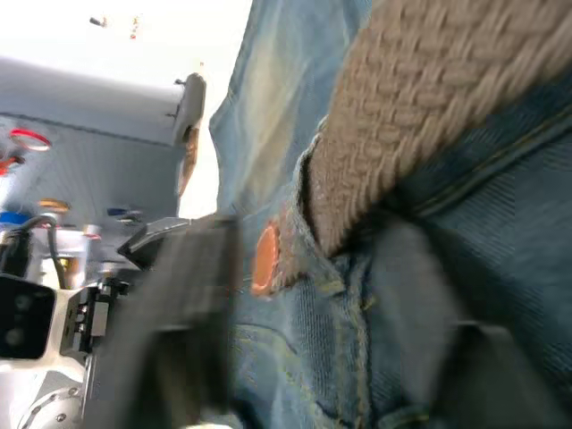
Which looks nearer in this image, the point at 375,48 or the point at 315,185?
the point at 375,48

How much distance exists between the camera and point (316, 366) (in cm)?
11.6

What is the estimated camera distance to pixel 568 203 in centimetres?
6.9

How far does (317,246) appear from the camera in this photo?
4.05 inches

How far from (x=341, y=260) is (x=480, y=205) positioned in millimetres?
38

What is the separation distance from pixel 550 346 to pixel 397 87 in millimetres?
60

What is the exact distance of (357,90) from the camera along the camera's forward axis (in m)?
0.08

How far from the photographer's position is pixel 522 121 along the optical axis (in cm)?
6.9

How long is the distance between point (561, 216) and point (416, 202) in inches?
1.15

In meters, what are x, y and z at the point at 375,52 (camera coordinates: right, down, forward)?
(0.019, -0.033, 0.073)

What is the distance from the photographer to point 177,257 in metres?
0.07

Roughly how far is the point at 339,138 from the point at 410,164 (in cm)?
2.3

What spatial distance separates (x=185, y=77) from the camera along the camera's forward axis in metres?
0.88

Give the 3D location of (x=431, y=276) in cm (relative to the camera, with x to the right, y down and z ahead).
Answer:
(2.8, 1.3, 6.8)

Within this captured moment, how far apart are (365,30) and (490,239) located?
0.06m

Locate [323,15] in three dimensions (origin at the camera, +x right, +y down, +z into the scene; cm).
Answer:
(2.4, -11.9, 21.5)

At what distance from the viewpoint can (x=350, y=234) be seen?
92mm

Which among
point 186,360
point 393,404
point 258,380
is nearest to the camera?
point 186,360

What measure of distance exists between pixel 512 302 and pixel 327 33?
0.18 meters

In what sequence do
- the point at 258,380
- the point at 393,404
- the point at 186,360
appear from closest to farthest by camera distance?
the point at 186,360 < the point at 393,404 < the point at 258,380

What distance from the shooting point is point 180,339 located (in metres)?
0.06

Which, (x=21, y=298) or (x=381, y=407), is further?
(x=21, y=298)

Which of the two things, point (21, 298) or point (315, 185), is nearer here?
point (315, 185)
